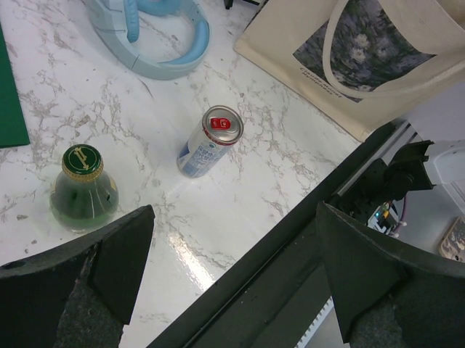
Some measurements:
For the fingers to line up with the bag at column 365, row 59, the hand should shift 21.2 centimeters to the right.
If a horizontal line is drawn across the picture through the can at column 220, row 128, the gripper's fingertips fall below it.
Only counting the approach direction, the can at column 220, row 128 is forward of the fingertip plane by 17.7 centimeters.
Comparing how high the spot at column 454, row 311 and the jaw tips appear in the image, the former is lower.
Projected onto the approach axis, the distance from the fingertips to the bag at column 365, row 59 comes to 35.3 centimeters.
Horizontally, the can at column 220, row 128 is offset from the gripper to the left.
